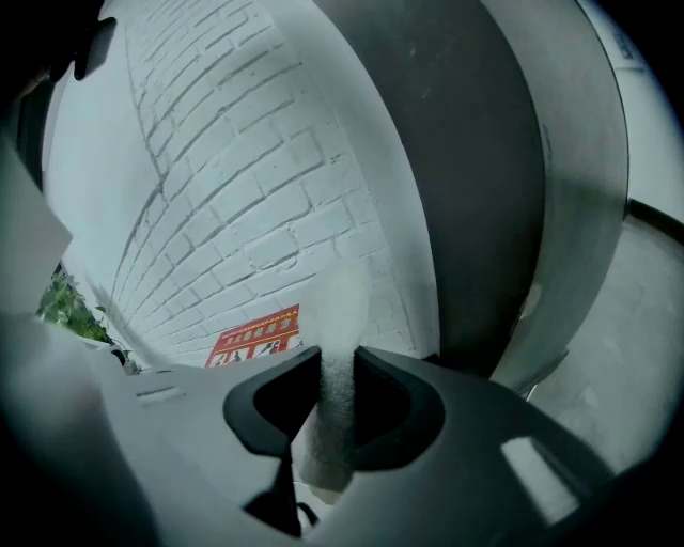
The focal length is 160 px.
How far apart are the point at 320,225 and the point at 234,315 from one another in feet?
1.209

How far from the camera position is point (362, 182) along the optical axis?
25.9cm

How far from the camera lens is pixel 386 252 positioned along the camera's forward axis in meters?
0.328

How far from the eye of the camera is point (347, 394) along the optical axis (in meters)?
0.089

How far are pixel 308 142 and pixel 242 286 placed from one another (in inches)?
13.74

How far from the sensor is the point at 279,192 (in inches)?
10.49

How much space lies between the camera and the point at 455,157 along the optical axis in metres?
0.122

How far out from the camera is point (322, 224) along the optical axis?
299 millimetres

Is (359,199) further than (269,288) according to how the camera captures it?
No

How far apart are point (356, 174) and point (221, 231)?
0.297 meters

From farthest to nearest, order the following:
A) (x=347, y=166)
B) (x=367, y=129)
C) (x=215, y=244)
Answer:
(x=215, y=244) → (x=347, y=166) → (x=367, y=129)

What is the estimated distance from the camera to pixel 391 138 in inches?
7.92

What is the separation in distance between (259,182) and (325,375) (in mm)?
313

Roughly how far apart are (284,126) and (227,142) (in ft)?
0.376

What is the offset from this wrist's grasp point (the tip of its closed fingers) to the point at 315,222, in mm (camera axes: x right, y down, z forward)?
(-44, -143, 190)

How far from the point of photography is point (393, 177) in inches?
9.32

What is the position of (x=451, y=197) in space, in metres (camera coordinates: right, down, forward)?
(0.129, -0.088, 0.163)

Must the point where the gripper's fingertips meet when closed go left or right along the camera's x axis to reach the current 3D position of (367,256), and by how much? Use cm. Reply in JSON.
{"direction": "right", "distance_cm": 5.7}

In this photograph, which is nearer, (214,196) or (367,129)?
(367,129)

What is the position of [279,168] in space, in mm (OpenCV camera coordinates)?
(-111, -179, 246)

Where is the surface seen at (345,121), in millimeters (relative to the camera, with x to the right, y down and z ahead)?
(4, -239, 206)

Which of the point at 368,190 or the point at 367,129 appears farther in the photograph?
the point at 368,190

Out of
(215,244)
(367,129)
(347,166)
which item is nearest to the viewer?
(367,129)

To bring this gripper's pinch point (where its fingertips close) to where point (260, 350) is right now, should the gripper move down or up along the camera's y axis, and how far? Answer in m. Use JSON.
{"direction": "down", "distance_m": 0.089}

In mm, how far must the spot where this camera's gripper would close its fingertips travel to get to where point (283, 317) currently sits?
224

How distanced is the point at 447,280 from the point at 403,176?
0.198m

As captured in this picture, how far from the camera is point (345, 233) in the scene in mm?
308
